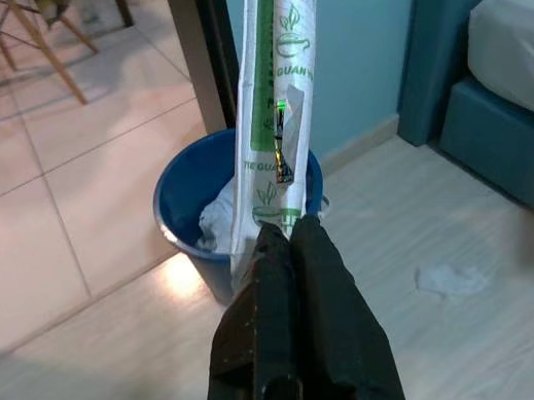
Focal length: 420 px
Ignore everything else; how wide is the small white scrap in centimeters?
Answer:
6.2
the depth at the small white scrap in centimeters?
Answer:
83.0
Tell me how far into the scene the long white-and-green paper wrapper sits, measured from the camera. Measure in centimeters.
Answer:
12.3
